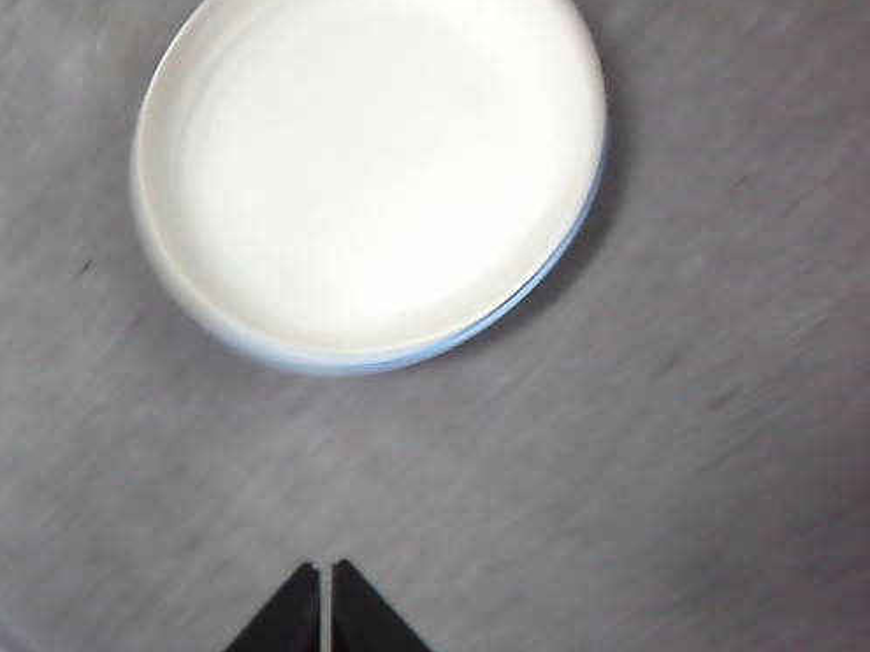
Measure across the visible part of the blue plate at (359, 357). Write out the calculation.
Actual size ~ 20.7 cm
Opposite edges: (130, 177), (600, 177)
Size in the image = 600 - 130 = 470 px
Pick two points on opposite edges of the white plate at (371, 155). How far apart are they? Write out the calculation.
Actual size ~ 20.7 cm
Opposite edges: (130, 176), (600, 176)
Size in the image = 600 - 130 = 470 px
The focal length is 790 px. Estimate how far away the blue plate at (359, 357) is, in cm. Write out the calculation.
Distance = focal length * actual size / size in the image = 790 * 20.7 / 470 = 34.8 cm
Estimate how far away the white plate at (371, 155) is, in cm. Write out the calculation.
Distance = focal length * actual size / size in the image = 790 * 20.7 / 470 = 34.8 cm
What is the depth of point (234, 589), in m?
0.337
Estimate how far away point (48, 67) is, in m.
0.439
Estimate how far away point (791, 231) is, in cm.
32.1
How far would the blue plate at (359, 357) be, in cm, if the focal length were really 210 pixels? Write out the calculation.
Distance = focal length * actual size / size in the image = 210 * 20.7 / 470 = 9.2 cm
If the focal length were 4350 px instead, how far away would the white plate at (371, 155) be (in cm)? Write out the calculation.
Distance = focal length * actual size / size in the image = 4350 * 20.7 / 470 = 191.6 cm
